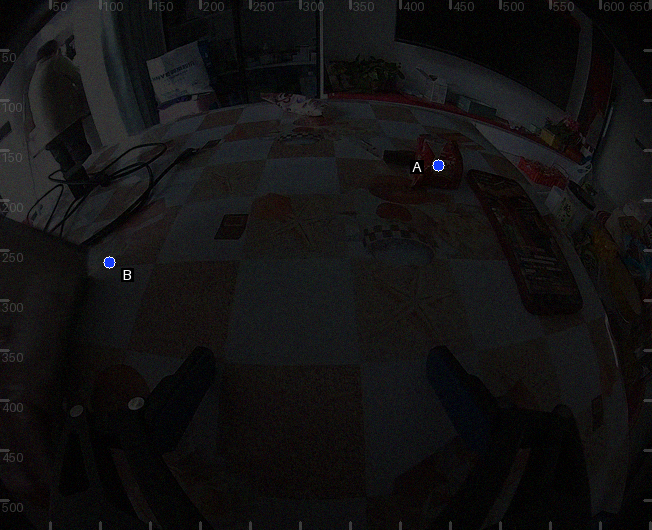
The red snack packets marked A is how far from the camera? 17.5 cm.
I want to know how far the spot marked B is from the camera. 14.9 cm.
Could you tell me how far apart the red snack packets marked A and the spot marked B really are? 28.2 cm.
